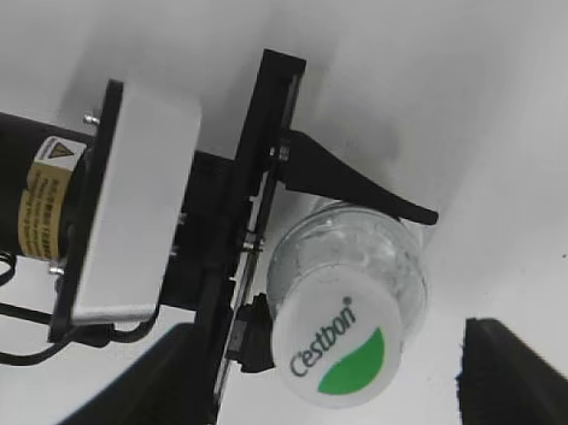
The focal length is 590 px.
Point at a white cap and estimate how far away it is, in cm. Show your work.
Location: (337, 332)
Endpoints: (298, 394), (378, 283)
Apparent size = √((378 − 298)² + (394 − 283)²) = 137 px
Real size ≈ 3.6 cm
Depth = focal length × real size / apparent size = 590 × 3.6 / 137 = 15.5 cm
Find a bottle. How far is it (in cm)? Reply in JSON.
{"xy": [345, 278], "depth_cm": 15.8}
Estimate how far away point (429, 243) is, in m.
0.336
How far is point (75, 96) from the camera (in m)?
0.344
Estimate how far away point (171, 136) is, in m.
0.178
